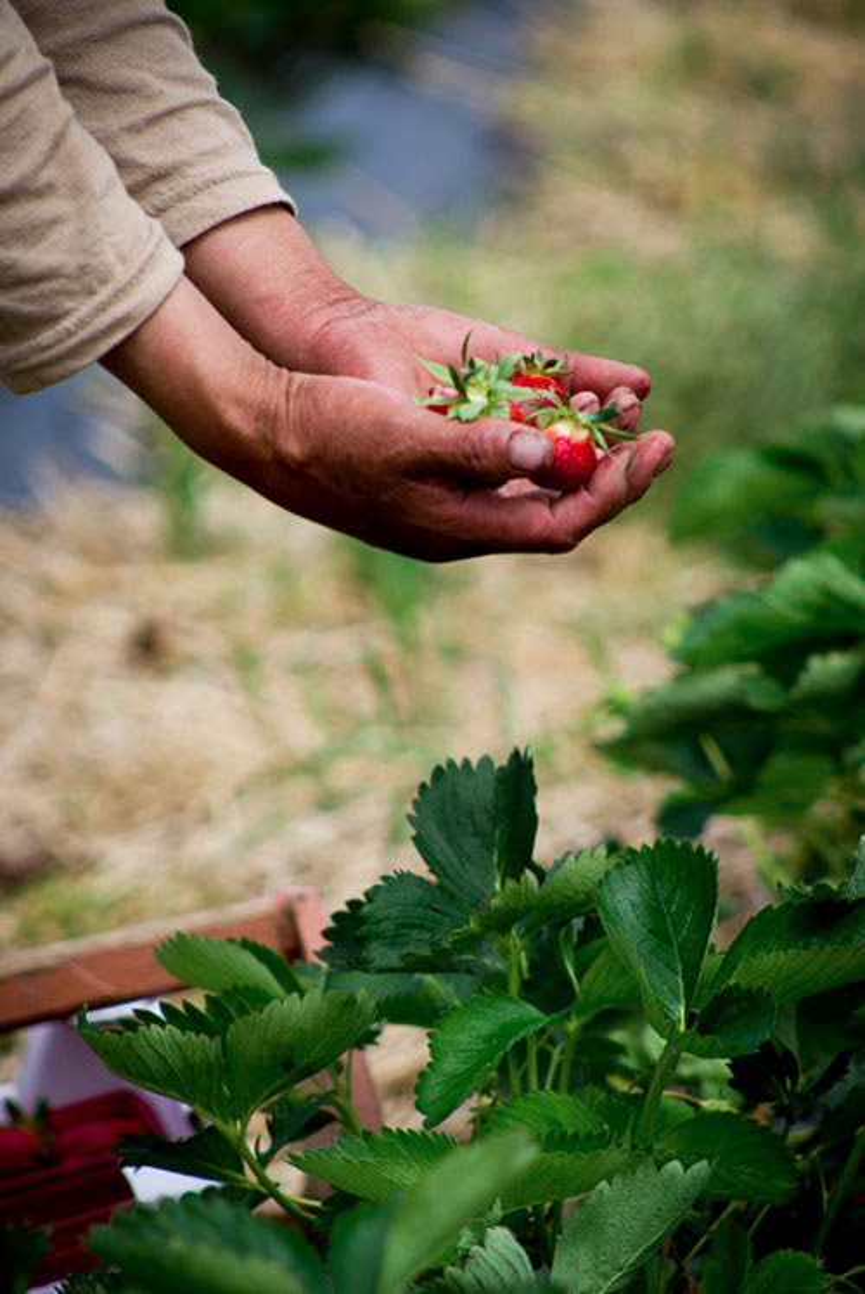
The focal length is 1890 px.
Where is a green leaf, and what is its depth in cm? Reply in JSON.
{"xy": [663, 919], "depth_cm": 74.1}
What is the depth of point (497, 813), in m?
0.793
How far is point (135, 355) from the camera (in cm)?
96.5
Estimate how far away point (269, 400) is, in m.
0.959
